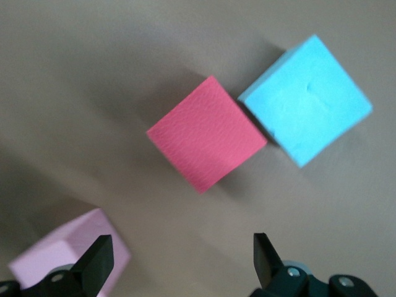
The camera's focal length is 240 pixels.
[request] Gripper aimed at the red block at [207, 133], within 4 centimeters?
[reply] No
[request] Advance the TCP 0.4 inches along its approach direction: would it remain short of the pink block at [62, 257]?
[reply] Yes
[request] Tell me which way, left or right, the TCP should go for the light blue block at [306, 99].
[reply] It's right for the light blue block at [306, 99].
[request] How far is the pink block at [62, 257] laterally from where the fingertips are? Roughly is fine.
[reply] For the pink block at [62, 257]: 10 centimeters left.
